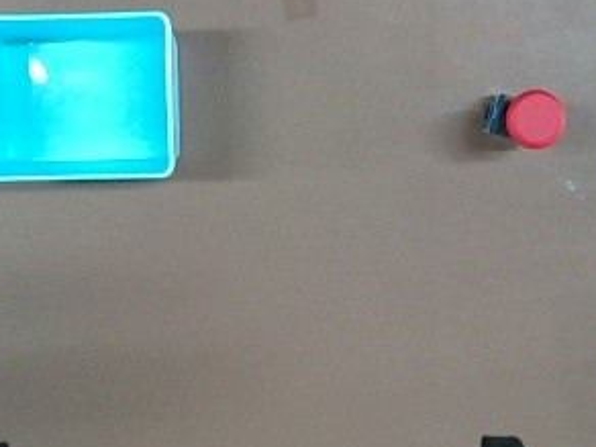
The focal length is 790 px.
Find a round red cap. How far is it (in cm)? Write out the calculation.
Position in the image: (535, 115)
Edges: (507, 119), (566, 119)
Apparent span = 566 - 507 = 59 px
Physical span ≈ 3.9 cm
Depth = focal length × physical span / apparent span = 790 × 3.9 / 59 = 52.2 cm
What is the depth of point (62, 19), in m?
0.514
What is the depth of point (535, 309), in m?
0.593
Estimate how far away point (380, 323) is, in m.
0.593
